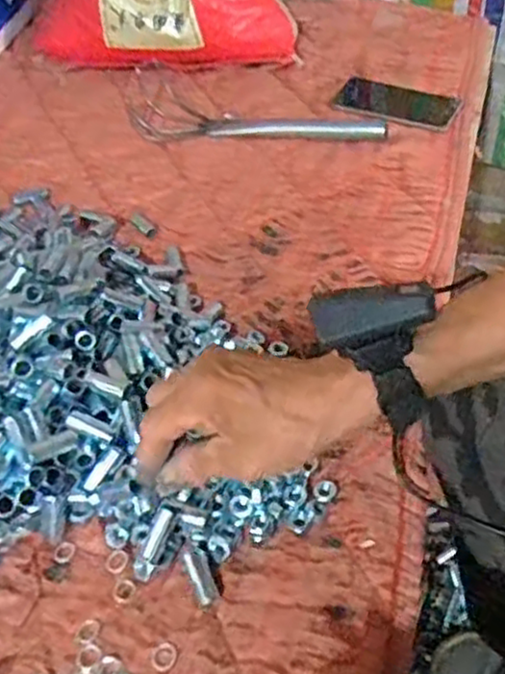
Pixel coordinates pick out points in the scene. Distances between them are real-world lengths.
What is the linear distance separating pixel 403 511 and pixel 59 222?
16.08 inches

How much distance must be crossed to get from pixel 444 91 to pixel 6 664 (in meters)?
0.74

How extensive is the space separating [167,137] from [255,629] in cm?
55.9

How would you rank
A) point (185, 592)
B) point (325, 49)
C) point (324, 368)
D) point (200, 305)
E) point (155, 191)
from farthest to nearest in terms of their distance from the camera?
point (325, 49) → point (155, 191) → point (200, 305) → point (185, 592) → point (324, 368)

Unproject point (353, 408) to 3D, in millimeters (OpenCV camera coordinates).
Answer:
(60, 40, 417)

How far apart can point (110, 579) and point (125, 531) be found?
3.0 cm

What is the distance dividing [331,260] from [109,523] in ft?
1.04

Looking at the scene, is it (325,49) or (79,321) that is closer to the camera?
(79,321)

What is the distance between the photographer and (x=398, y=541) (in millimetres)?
496

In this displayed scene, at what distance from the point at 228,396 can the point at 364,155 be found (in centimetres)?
46.0

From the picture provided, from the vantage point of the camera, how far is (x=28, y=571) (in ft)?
1.63

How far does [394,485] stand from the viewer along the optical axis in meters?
0.52

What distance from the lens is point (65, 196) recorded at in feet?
2.50

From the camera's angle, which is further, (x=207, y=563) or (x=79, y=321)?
(x=79, y=321)

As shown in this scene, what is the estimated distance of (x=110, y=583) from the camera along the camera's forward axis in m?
0.49

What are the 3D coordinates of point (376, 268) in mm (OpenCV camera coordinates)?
(120, -66, 673)

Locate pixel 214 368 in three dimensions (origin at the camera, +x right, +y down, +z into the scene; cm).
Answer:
(-2.0, 1.7, 43.0)

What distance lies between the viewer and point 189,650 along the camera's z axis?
1.503 ft

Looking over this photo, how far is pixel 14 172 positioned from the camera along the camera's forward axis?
0.79 metres

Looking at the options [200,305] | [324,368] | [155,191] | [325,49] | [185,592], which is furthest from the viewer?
[325,49]

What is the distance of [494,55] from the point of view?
40.89 inches

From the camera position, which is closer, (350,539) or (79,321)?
(350,539)

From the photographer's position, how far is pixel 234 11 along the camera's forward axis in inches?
33.42
